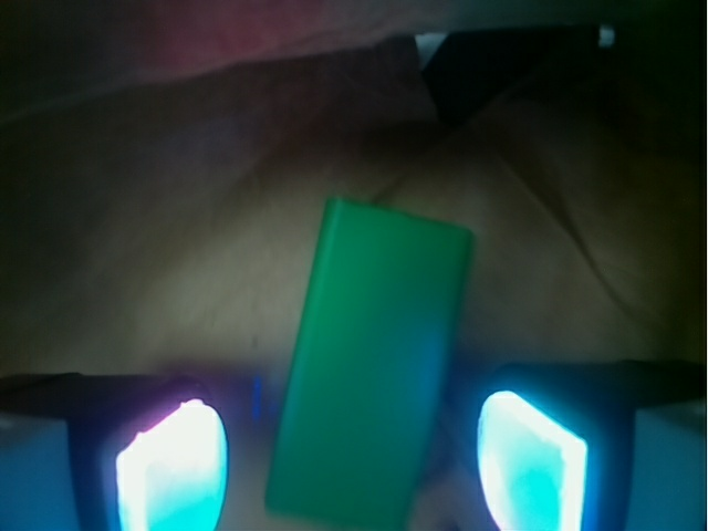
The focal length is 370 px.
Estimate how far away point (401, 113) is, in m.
0.093
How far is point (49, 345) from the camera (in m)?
0.089
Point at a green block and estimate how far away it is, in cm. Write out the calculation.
Location: (389, 270)
Edge pixels: (295, 353), (442, 385)
Apparent span = √((442 - 295)² + (385 - 353)²) = 150 px
Physical span ≈ 3.2 cm
Distance from the camera = focal length × physical span / apparent span = 370 × 3.2 / 150 = 7.9 cm
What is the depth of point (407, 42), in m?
0.091
